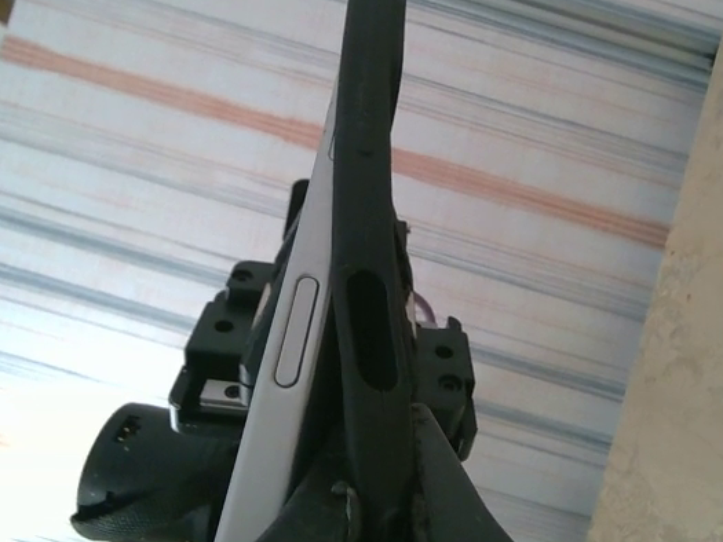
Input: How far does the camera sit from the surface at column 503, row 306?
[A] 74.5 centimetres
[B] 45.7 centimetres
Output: A
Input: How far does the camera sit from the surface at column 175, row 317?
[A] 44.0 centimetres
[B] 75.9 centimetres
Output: B
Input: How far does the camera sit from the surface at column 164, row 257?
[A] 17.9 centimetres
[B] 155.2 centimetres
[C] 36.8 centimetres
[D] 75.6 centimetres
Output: D
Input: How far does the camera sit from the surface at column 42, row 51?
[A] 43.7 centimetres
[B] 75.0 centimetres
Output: B
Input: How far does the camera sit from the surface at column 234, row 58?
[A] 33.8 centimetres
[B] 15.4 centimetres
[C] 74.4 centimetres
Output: C
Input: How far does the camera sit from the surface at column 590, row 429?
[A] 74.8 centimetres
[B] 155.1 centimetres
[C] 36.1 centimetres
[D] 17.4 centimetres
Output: A
